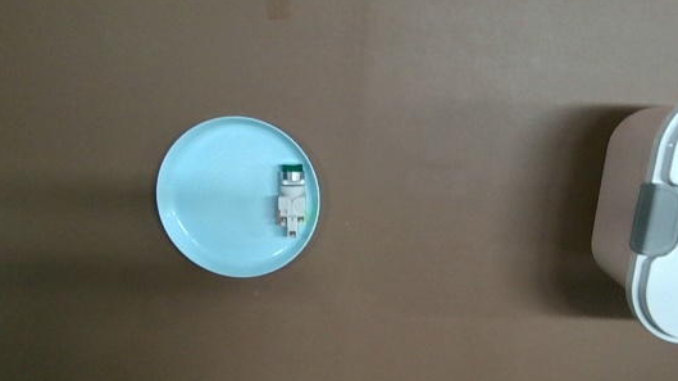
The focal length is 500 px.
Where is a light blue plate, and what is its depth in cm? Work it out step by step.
Pixel: (217, 187)
Opposite edges: (157, 196), (319, 196)
Span in the image = 319 - 157 = 162 px
Real span ≈ 18.5 cm
Depth = focal length · real span / span in the image = 500 · 18.5 / 162 = 57.1 cm
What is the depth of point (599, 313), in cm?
62.3
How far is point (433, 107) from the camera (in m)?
0.560
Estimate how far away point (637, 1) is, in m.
0.538
